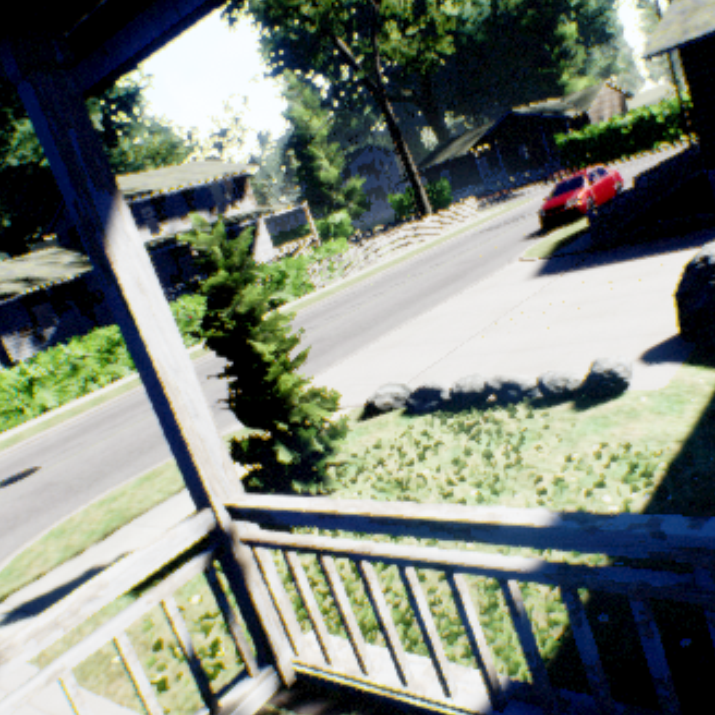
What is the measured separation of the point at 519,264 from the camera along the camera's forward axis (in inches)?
808

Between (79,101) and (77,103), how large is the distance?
18 mm

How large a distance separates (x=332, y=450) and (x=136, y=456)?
7.17 m

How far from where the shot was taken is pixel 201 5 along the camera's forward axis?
10.4 feet

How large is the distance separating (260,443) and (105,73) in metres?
5.43

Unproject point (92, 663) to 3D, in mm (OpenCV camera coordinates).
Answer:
(-2504, 2923, 7094)

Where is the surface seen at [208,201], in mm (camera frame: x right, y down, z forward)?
(-10355, -11095, 49976)

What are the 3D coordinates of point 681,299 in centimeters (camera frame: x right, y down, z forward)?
(459, -82, 946)

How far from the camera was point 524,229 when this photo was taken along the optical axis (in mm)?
28805

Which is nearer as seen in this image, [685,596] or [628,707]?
[685,596]

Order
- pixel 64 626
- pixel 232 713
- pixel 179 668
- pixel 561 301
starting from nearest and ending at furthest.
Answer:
pixel 64 626
pixel 232 713
pixel 179 668
pixel 561 301

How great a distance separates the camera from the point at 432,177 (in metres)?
76.8

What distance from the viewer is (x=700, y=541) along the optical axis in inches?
79.2

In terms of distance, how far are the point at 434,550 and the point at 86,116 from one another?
2569mm

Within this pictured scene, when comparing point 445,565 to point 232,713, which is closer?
point 445,565

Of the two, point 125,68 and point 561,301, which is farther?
point 561,301

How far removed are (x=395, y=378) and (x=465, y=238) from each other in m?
21.9

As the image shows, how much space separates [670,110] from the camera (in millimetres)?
47439

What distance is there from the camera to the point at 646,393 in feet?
27.5

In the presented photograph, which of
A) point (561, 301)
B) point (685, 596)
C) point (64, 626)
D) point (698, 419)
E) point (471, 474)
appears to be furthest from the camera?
point (561, 301)

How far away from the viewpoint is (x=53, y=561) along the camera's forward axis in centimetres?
995

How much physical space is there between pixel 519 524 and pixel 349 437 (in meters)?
8.44

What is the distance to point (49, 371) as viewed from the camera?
24.1 metres
